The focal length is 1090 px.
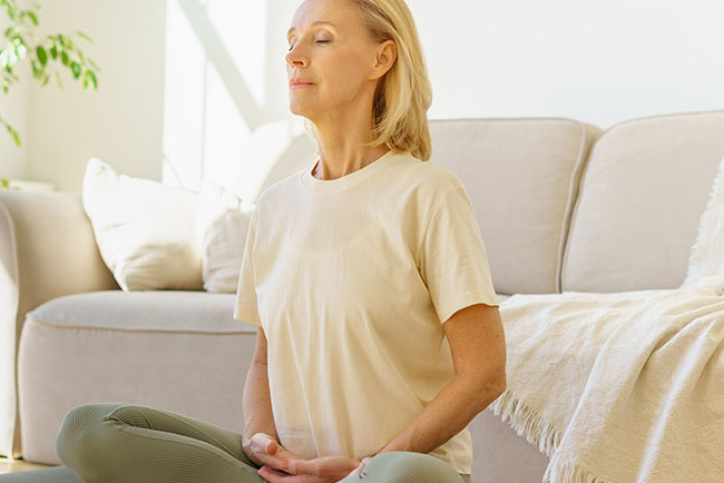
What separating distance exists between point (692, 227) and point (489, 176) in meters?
0.55

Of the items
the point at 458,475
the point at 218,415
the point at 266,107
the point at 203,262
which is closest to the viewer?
the point at 458,475

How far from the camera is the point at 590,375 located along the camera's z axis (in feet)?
6.38

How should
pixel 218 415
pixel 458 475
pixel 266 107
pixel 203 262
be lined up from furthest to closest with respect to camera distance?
pixel 266 107, pixel 203 262, pixel 218 415, pixel 458 475

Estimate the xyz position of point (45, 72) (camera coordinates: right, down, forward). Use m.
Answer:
(-1.18, -0.63, 4.02)

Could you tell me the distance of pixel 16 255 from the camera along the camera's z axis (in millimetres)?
2664

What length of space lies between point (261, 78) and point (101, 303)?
4.43 ft

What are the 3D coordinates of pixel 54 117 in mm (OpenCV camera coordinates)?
(-1167, -471, 4101)

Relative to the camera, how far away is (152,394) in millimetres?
2502

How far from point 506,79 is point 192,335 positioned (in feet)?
4.58

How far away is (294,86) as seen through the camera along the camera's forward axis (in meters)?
1.54

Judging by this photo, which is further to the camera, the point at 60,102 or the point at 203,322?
the point at 60,102

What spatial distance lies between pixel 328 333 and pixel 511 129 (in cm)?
157

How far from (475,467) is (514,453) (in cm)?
9

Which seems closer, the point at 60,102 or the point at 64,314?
the point at 64,314

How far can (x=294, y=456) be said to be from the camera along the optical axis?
1534 mm

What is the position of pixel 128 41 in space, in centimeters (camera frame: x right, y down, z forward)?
(-85, -73, 396)

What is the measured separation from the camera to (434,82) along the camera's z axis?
3.43m

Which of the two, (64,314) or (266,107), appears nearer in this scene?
(64,314)

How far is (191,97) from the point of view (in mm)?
3849

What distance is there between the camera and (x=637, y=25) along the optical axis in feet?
10.3

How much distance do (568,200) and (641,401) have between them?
38.4 inches

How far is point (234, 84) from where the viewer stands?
3.77m
